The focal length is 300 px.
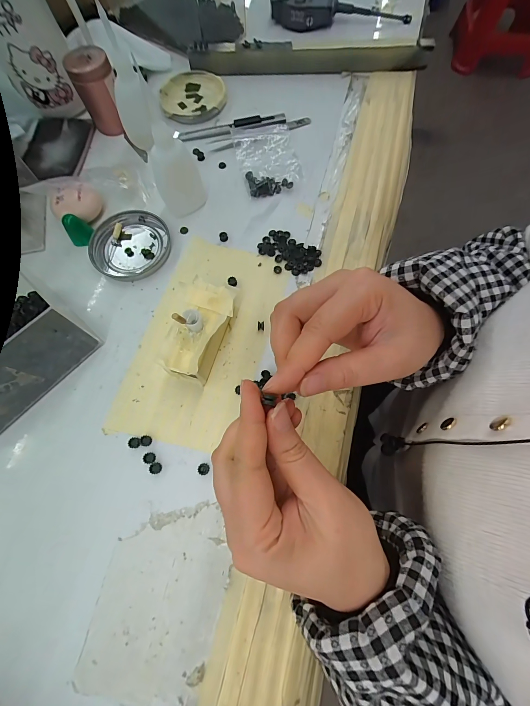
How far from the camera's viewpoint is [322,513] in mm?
147

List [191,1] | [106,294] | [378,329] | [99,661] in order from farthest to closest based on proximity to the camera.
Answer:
1. [191,1]
2. [106,294]
3. [99,661]
4. [378,329]

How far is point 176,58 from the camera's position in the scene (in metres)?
0.40

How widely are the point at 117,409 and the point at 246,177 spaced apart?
27.4cm

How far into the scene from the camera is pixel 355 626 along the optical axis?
143mm

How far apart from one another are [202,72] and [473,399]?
1.570 feet

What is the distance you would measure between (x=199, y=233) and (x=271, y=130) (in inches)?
6.07

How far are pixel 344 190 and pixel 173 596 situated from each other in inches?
15.44

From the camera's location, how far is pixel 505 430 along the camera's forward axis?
6.43 inches

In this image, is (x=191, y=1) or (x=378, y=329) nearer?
(x=378, y=329)

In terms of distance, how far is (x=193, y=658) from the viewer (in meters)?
0.20

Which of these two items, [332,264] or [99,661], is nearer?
[99,661]

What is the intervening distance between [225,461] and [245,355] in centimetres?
12.1

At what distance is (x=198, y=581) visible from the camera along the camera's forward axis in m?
0.22

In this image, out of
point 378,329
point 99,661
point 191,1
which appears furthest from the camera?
point 191,1

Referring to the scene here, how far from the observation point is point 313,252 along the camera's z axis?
29.4 cm

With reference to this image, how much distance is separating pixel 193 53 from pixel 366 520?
1.716ft

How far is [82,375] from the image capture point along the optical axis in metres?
0.27

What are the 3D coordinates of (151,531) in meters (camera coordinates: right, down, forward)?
(-0.086, 0.135, 0.227)

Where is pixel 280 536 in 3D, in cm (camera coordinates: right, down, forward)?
(0.7, 8.6, 14.1)

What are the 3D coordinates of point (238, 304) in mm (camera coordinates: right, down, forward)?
(-25, -46, 284)

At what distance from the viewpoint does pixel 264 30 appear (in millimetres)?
445

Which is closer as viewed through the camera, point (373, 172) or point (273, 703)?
point (273, 703)
